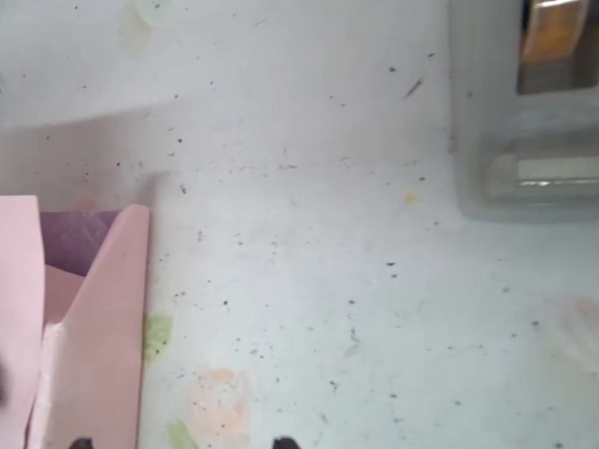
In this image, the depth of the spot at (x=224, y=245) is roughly 23.8 cm.
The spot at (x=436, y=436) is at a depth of 20.5 cm.
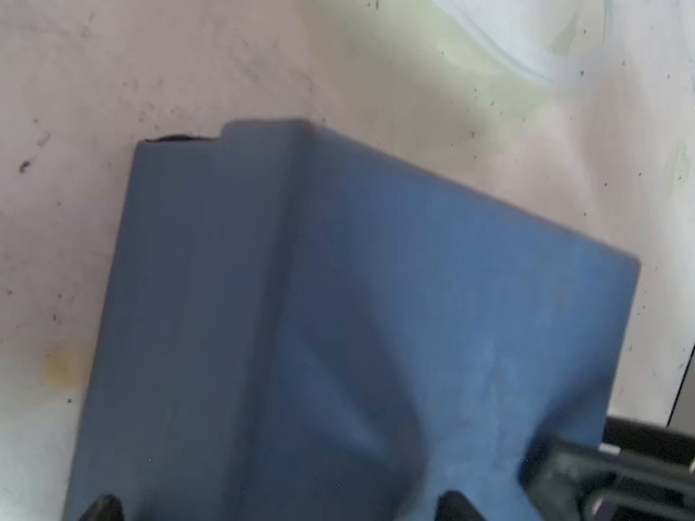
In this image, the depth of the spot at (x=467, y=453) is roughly 10.8 cm.
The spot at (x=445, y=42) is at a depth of 19.8 cm.
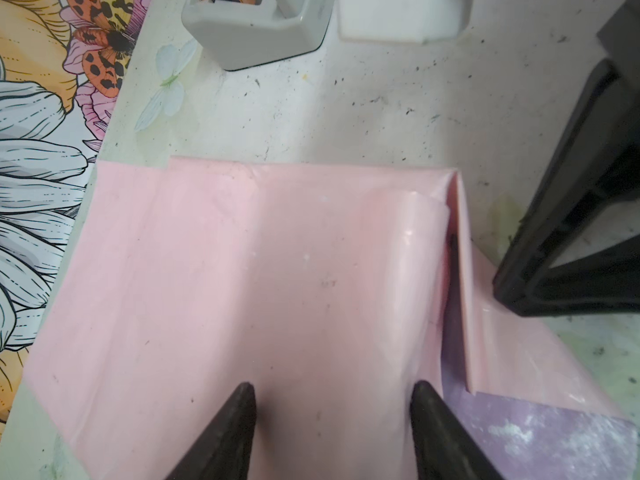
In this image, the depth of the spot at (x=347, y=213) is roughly 9.1 cm.
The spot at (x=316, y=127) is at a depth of 20.9 cm.
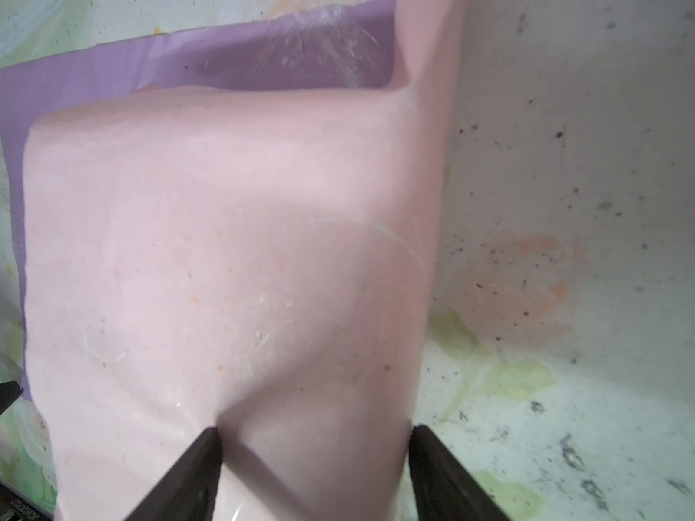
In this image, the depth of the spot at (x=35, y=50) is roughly 19.4 cm.
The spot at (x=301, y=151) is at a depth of 7.3 cm.
